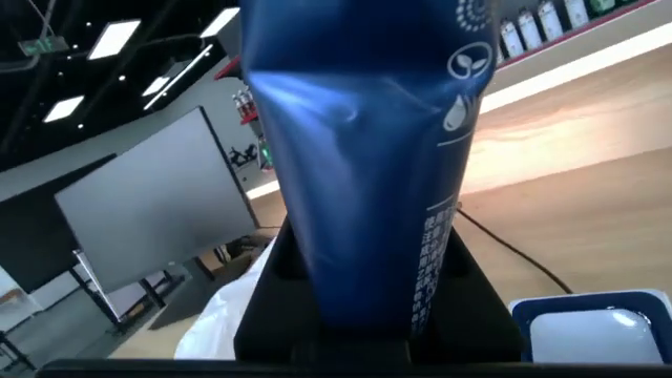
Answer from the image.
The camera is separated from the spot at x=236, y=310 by 42.8 centimeters.
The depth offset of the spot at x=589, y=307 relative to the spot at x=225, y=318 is -17.5 centimeters.
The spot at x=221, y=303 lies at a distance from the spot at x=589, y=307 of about 38.6 centimeters.
